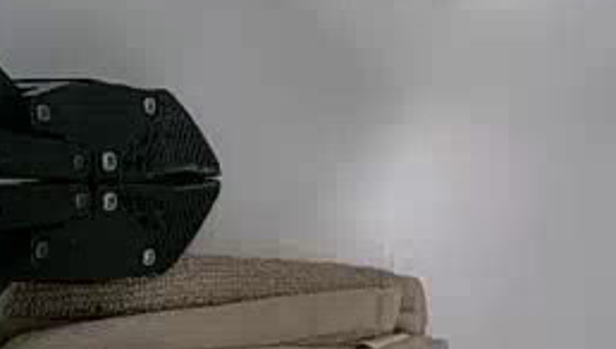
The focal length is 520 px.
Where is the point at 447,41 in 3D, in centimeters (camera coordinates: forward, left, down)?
(28.3, -7.8, -7.4)

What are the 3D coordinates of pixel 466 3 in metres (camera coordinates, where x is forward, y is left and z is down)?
(0.294, -0.093, -0.100)

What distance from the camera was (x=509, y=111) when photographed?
1.036 ft

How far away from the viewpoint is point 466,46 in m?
0.292

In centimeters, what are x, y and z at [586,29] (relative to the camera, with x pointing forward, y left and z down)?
(38.2, -21.8, -11.4)

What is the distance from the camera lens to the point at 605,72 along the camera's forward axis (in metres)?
0.402

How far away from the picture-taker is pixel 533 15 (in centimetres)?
33.6

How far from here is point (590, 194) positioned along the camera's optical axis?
38.2cm

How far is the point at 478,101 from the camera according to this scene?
0.298 metres

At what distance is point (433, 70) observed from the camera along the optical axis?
275mm

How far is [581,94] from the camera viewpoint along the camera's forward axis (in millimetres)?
375

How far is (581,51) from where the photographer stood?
0.376 metres
